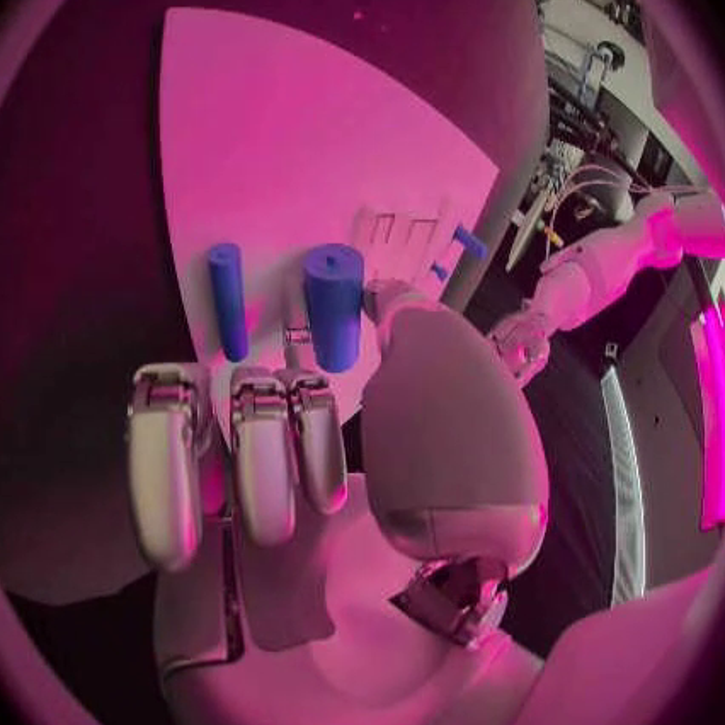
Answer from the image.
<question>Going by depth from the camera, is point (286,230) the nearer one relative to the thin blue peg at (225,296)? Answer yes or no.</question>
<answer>No.</answer>
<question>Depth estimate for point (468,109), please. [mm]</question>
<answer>144 millimetres.</answer>
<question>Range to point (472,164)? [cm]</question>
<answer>20.1 centimetres.</answer>
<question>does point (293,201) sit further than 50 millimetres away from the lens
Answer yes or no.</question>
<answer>Yes.</answer>
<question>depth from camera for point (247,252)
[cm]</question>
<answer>9.7 centimetres.</answer>
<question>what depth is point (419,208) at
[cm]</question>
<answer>17.9 centimetres.</answer>
